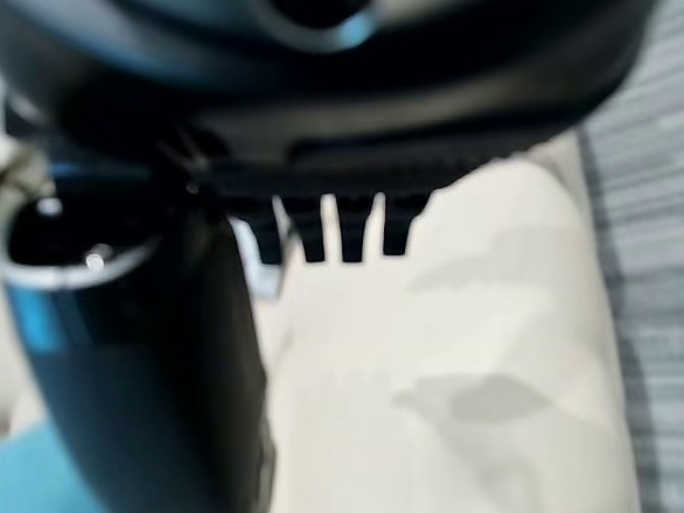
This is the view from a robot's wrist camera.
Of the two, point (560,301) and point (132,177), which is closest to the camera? point (132,177)
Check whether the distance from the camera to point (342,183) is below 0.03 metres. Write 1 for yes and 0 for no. 0
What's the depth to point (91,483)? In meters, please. 0.076
